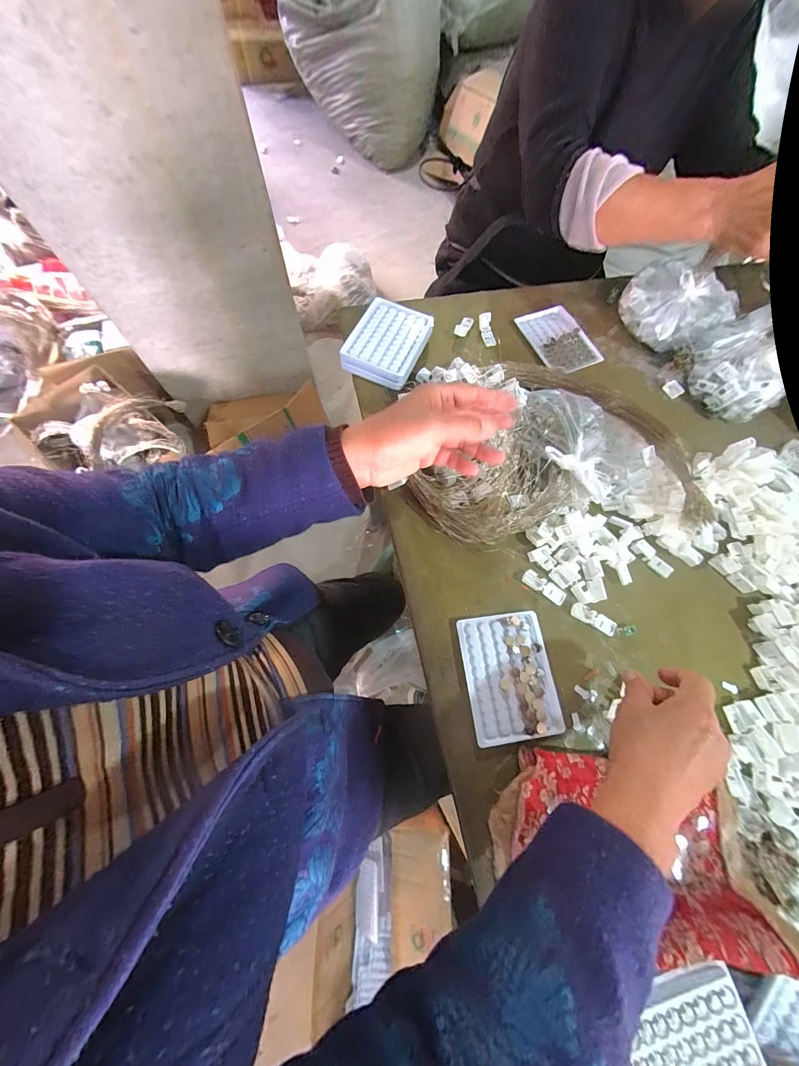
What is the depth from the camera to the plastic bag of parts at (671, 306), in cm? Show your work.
Edge pixels: (626, 328), (718, 278)
Real size across the view ~ 17.0 cm
Size in the image = sqrt((718 - 626)**2 + (328 - 278)**2) = 105 px
Focal length ~ 340 px
Distance = focal length * real size / size in the image = 340 * 17.0 / 105 = 55.0 cm
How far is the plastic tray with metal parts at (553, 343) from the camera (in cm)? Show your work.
Edge pixels: (514, 318), (603, 360)
Real size across the view ~ 16.3 cm
Size in the image = sqrt((603 - 514)**2 + (360 - 318)**2) = 98 px
Distance = focal length * real size / size in the image = 340 * 16.3 / 98 = 56.6 cm
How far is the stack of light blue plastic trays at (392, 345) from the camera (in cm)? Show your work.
Edge pixels: (404, 305), (366, 380)
Real size across the view ~ 12.5 cm
Size in the image = sqrt((404 - 366)**2 + (380 - 305)**2) = 84 px
Distance = focal length * real size / size in the image = 340 * 12.5 / 84 = 50.6 cm
